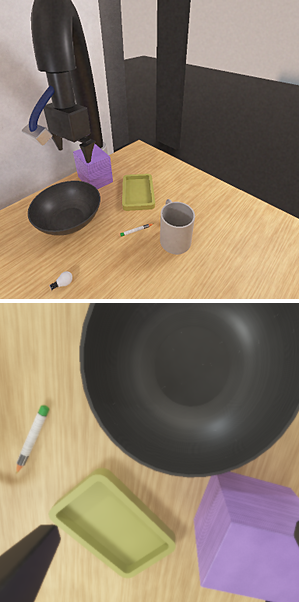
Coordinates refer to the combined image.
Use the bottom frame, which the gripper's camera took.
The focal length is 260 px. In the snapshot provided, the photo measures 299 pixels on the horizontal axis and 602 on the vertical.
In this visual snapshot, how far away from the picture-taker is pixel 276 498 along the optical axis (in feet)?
0.793

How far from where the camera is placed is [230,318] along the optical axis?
0.693ft

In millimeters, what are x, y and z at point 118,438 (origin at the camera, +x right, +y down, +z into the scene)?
(-24, -11, 216)

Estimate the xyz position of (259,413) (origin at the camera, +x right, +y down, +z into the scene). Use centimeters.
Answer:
(9.9, -3.4, 21.9)

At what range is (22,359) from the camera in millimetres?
252

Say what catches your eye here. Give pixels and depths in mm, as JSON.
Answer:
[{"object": "tray", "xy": [113, 524], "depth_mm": 312}, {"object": "bowl", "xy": [196, 372], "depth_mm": 235}, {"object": "pen", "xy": [32, 437], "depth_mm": 272}, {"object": "box", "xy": [252, 539], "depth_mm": 191}]

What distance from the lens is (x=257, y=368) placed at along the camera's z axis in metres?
0.219

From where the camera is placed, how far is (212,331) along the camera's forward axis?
8.71 inches

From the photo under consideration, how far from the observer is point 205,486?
0.933 feet

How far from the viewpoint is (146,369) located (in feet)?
0.781

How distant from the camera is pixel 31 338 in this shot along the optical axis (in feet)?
0.802
